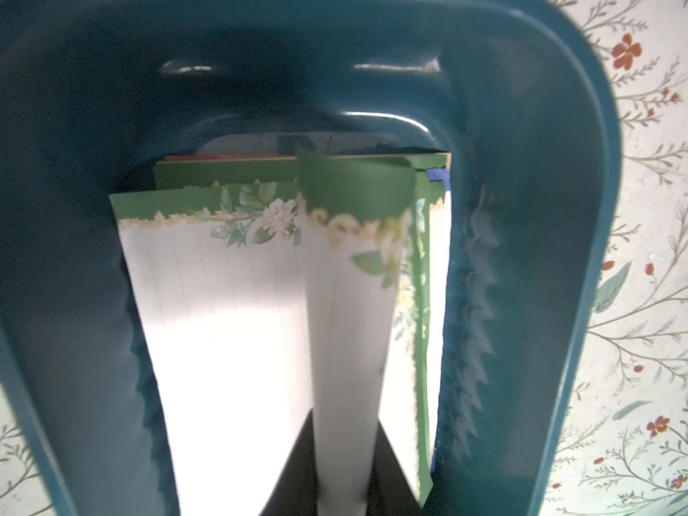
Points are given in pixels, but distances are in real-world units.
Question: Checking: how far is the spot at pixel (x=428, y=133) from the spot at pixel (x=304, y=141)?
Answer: Around 53 millimeters.

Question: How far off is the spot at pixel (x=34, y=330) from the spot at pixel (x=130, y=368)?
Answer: Around 41 millimeters.

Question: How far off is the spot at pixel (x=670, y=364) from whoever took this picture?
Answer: Around 207 millimeters.

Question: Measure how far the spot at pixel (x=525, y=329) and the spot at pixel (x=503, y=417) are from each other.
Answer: Around 42 millimeters.

